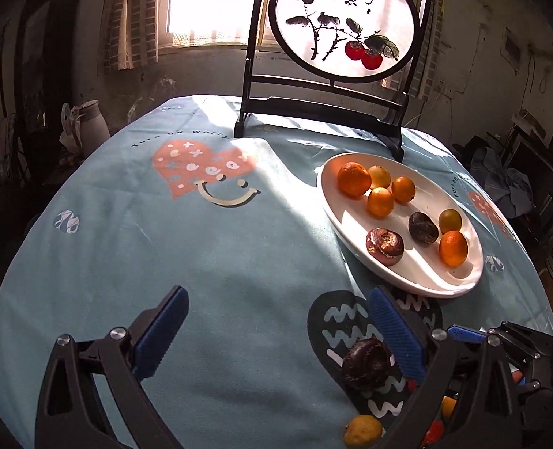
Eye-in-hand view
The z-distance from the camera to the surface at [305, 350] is 0.153m.
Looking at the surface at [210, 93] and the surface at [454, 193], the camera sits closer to the surface at [454, 193].
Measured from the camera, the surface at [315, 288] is 0.192m away.
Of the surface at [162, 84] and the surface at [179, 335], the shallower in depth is the surface at [179, 335].
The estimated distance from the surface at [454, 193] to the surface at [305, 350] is 0.425m.
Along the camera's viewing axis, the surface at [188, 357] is 0.135m out.
